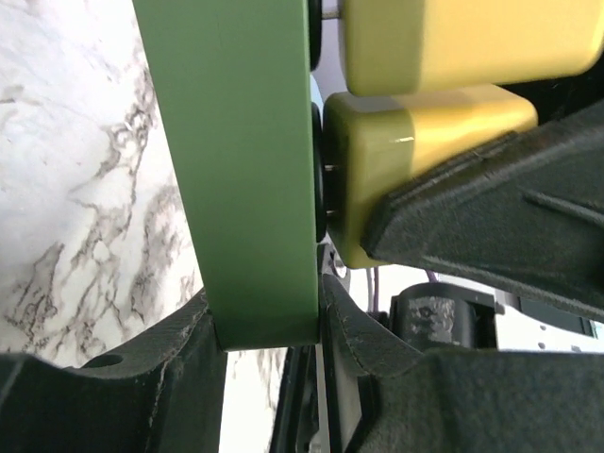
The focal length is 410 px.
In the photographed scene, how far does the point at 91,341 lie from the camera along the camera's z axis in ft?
0.620

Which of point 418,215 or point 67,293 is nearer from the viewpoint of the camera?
point 418,215

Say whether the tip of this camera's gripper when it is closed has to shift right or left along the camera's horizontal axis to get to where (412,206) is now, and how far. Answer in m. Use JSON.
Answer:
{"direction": "right", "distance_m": 0.033}

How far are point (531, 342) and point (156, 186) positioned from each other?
295 millimetres

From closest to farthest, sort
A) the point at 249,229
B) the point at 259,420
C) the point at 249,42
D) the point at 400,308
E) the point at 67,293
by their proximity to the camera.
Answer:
1. the point at 249,42
2. the point at 249,229
3. the point at 67,293
4. the point at 259,420
5. the point at 400,308

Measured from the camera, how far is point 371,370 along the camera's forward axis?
63 mm

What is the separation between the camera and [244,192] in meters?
0.085

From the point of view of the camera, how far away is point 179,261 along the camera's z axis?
0.247 meters

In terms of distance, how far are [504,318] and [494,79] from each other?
0.287m

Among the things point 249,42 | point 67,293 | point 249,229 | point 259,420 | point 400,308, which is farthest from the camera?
point 400,308

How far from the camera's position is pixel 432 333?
30.2 cm

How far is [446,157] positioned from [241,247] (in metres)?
0.050

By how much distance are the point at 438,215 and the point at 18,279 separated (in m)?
0.167

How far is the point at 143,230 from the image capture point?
22.6 cm

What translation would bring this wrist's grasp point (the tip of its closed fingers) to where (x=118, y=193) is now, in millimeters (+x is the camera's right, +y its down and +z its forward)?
(-87, -38, 66)

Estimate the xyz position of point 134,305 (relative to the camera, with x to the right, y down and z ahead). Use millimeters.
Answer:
(-89, 42, 214)

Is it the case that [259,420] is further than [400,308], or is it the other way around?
[400,308]

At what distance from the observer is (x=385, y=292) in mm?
582

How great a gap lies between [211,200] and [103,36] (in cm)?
18.9

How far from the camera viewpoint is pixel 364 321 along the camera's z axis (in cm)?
9.8

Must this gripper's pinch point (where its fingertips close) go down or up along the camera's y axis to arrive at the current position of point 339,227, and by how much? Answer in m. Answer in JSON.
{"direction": "up", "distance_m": 0.020}

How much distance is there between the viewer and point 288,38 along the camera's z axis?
0.068 meters

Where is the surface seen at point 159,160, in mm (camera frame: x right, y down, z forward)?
(-85, -39, 244)

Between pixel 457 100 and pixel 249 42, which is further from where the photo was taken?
pixel 457 100

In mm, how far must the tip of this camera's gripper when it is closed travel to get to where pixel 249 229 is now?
62

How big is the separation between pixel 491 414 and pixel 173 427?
2.23 inches

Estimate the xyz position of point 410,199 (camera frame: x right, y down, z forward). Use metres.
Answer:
(0.023, -0.006, 0.086)
